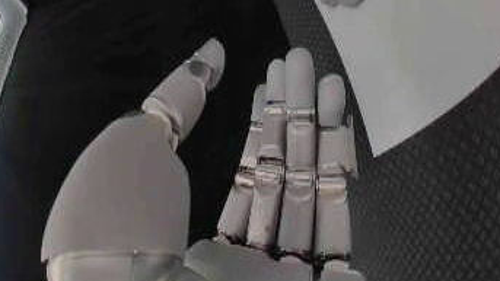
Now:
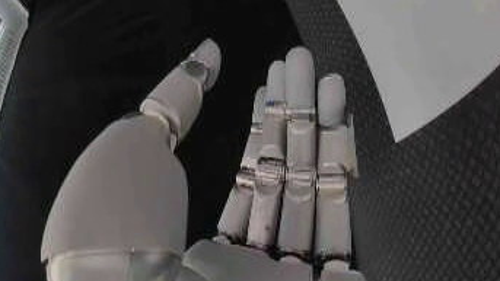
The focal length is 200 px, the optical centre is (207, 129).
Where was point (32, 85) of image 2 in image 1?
[30, 82]
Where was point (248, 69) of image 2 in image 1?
[243, 75]
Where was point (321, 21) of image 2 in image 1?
[310, 36]
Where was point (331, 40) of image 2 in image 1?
[319, 55]
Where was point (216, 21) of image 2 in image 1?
[213, 26]
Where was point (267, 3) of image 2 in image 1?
[263, 10]
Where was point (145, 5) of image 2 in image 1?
[143, 7]
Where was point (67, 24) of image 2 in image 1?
[66, 22]
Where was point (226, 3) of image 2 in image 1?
[223, 9]
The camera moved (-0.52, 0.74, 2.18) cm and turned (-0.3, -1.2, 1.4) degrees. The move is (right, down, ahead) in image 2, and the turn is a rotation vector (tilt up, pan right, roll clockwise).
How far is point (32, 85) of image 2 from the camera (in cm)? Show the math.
Same point in image 1: (30, 82)
Lens distortion: too large to triangulate
Depth ≈ 112.9 cm
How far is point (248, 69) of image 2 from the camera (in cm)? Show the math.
Same point in image 1: (243, 75)
Lens distortion: too large to triangulate
Depth ≈ 83.3 cm
